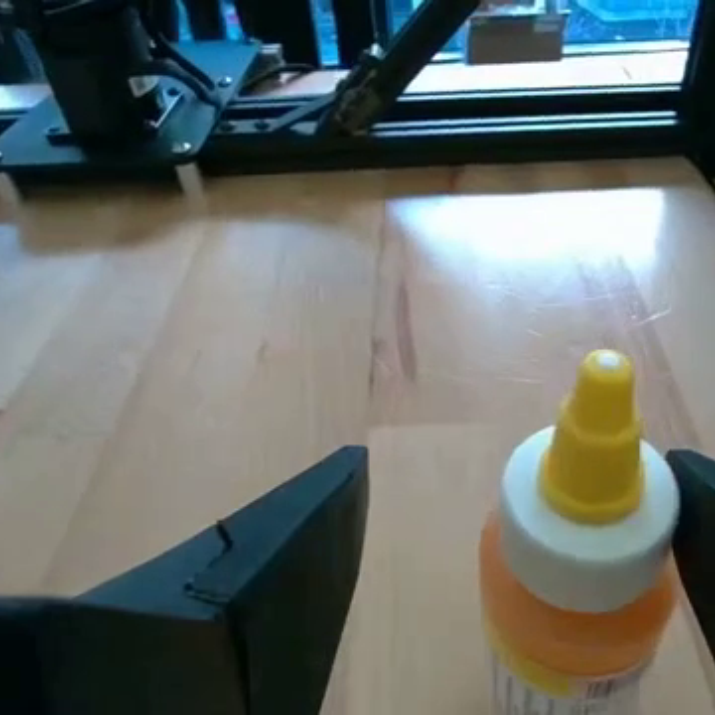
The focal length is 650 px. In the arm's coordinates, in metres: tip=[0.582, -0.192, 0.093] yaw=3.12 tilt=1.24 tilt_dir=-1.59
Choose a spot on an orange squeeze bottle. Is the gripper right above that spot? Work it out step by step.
Orange squeeze bottle: at (586, 537)
Going straight down, the gripper lands at: (514, 476)
Error right in the picture ≈ 0.009 m
Error up in the picture ≈ -0.018 m
Picture right, in the arm's axes = (cos(yaw), sin(yaw)) = (cos(3.12), sin(3.12)) = (-1.000, 0.022)
Picture up, in the arm's axes = (-sin(yaw), cos(yaw)) = (-0.022, -1.000)
Move = error right × picture right + error up × picture up = 0.009 × (-1.000, 0.022) + (-0.018) × (-0.022, -1.000) = (-0.009, 0.018) m
Target = tip + move = (0.582, -0.192) + (-0.009, 0.018) = (0.573, -0.174) m
Distance to move = √((-0.009)² + 0.018²) = 0.02012 m
Lined up (within 0.02 m)? 0.02012 ≥ 0.02, so no
